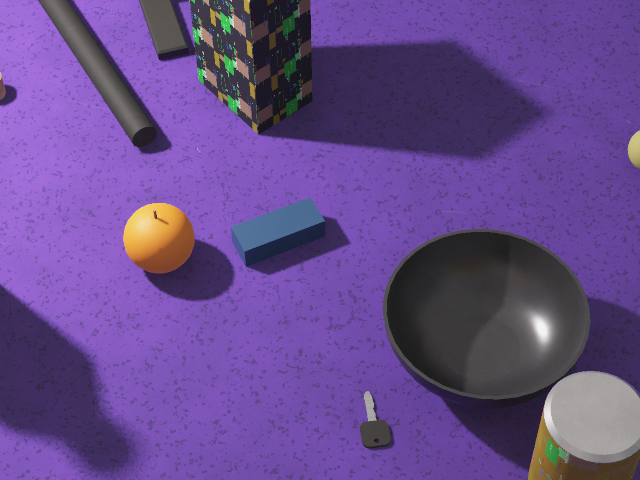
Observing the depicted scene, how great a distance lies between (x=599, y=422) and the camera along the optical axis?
0.957 meters

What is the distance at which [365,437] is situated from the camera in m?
1.073

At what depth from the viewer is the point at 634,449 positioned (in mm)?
947

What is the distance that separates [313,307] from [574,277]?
0.217 meters

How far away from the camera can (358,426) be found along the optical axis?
108.2 cm

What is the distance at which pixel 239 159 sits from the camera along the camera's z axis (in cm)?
125.3

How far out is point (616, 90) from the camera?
51.23 inches

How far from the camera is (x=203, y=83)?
1.307 metres

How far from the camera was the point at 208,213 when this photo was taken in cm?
121.5

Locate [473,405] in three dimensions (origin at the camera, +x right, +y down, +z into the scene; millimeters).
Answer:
(117, 126, 1046)

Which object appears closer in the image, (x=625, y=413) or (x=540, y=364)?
(x=625, y=413)

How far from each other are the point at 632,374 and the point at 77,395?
446 millimetres

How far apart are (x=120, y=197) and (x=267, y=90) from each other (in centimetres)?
16.3

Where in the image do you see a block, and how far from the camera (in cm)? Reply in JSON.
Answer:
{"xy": [278, 231], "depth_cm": 117.4}

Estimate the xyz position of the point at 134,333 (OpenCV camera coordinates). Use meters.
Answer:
(-0.153, 0.077, 1.138)

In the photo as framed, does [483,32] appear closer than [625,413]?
No

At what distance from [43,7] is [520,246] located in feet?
1.792

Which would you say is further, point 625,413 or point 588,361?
point 588,361

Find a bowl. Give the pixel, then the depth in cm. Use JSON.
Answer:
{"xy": [485, 317], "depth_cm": 114.0}
